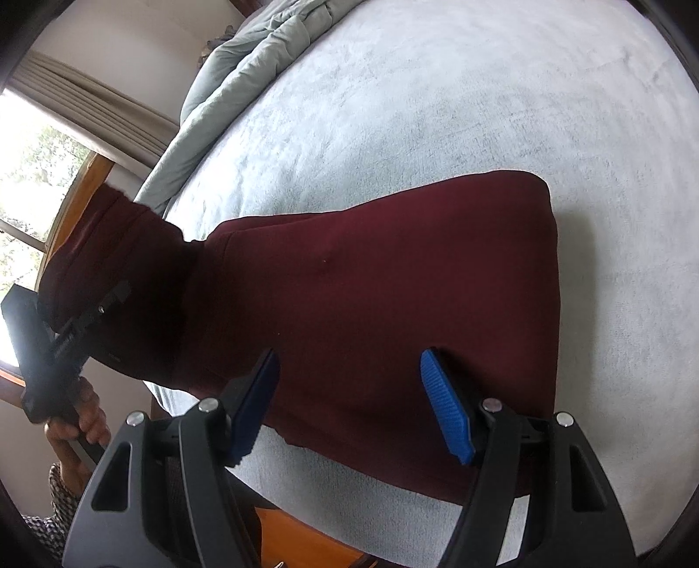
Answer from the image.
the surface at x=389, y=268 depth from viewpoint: 14.9 centimeters
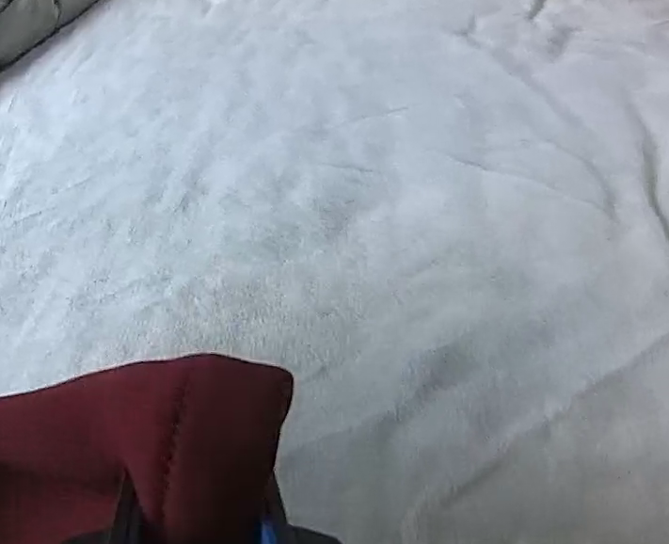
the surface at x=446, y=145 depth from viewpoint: 37.8 centimeters
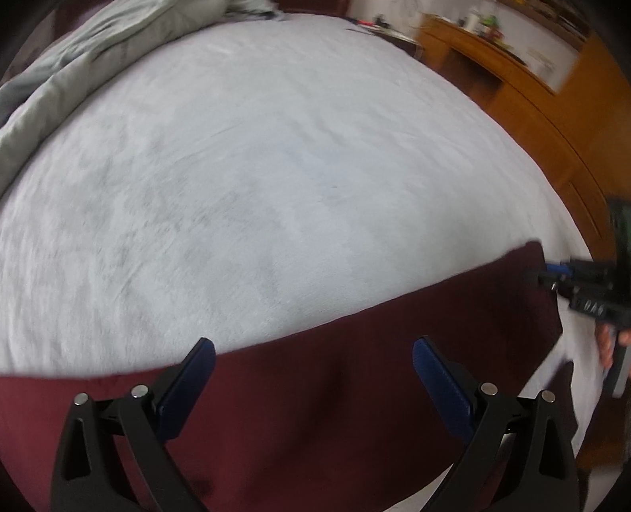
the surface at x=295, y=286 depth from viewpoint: 15.3 centimeters
